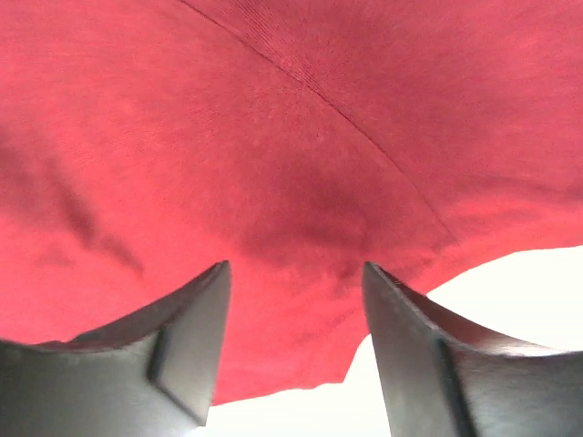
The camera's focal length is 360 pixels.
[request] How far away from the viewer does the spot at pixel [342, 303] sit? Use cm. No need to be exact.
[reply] The camera is 19 cm from the spot at pixel [342, 303].
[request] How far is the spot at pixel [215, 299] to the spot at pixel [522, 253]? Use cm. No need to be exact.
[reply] Around 14 cm.
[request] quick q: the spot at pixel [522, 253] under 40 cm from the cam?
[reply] yep
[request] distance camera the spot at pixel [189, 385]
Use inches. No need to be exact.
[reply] Its depth is about 4 in.
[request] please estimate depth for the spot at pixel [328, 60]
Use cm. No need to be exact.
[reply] The spot at pixel [328, 60] sits about 12 cm away.
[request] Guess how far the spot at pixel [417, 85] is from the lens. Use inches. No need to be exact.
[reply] Roughly 5 in.
